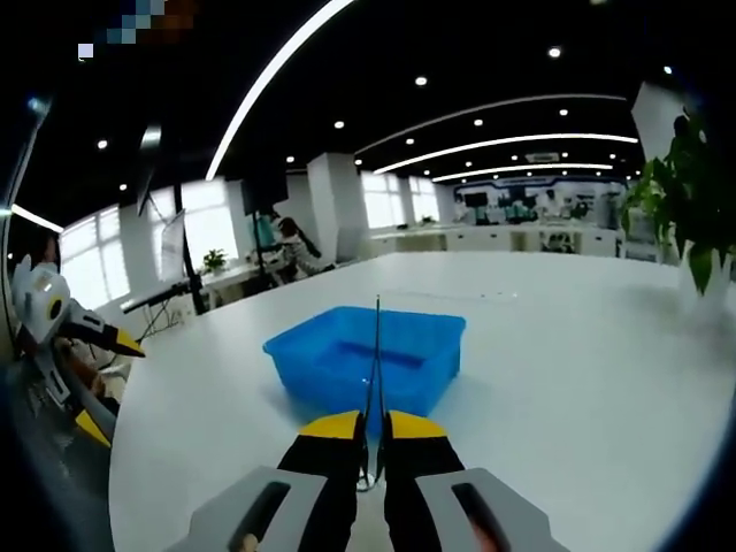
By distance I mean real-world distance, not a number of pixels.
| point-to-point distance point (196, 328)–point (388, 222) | 5.119 m. |
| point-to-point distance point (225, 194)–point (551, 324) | 4.954 m. |
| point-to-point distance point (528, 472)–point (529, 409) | 0.060 m. |
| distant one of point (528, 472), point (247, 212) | Point (247, 212). |
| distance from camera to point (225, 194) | 3.722 m. |
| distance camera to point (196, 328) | 0.494 m. |
